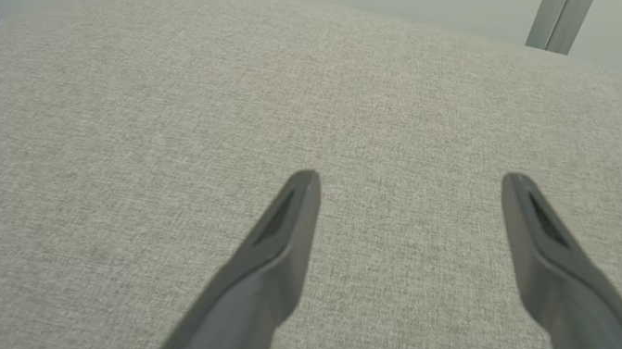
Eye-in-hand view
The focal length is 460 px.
<question>Of pixel 445,325 and pixel 450,81, which is a longer way from the camera? Answer in a sentence.</question>
<answer>The farther one is pixel 450,81.</answer>
<question>Next: pixel 307,72 or pixel 169,25, which is closer to the camera? Tell me briefly.</question>
<answer>Should be pixel 307,72.</answer>
<question>Could you estimate how much farther pixel 336,255 is from the camera than pixel 571,286 (centimeters)? Tell me briefly.</question>
<answer>Approximately 14.1 cm.</answer>
<question>How far away does pixel 476,323 sit from the point where this was shot (centimeters)? Tell me briefly.</question>
<answer>Maybe 18.5 cm.</answer>
<question>How distant is pixel 336,255 from pixel 445,325 (centimeters)? Tell me briefly.</question>
<answer>approx 5.7 cm</answer>
<question>If I drew a straight line from pixel 169,25 to pixel 571,286, how long would it be (centimeters)? Answer in a sentence.</question>
<answer>It's about 36.1 cm.</answer>
<question>need distance pixel 450,81 to pixel 307,72
[centimeters] Tell me briefly.</question>
<answer>Around 10.6 cm, point to point.</answer>
